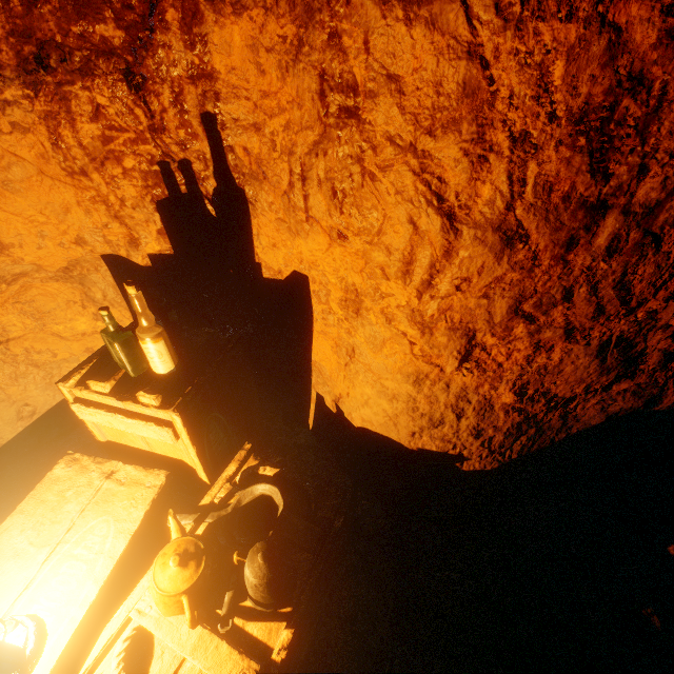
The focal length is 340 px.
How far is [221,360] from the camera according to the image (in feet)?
5.54

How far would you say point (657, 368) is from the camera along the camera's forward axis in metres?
1.83

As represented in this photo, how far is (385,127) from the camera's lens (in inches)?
45.8

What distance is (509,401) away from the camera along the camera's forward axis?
69.9 inches

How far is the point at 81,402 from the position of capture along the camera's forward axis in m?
1.60

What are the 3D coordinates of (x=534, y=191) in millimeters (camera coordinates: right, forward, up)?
(716, 1222, 529)

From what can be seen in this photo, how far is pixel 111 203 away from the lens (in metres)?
1.86

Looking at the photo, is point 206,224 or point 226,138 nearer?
point 226,138

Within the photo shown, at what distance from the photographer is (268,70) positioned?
135 centimetres

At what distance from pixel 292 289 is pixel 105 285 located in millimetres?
1350

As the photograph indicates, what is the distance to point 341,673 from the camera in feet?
5.01

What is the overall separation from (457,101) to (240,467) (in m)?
1.84

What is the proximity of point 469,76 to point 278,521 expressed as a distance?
1779 millimetres

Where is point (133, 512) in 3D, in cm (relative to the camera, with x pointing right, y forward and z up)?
(-92, 152, -79)

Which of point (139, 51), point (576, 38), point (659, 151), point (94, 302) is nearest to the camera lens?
point (576, 38)

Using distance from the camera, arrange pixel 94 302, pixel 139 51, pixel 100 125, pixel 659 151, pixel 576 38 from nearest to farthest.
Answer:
pixel 576 38 → pixel 659 151 → pixel 139 51 → pixel 100 125 → pixel 94 302

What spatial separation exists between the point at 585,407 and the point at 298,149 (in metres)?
2.06

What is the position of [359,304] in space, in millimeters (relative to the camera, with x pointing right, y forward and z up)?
(117, 1737, 166)

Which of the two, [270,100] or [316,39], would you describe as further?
[270,100]

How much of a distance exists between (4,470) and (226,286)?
2.07 m

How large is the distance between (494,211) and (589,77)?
1.42ft

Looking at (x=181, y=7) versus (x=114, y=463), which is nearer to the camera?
(x=181, y=7)

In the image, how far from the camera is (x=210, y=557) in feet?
4.38
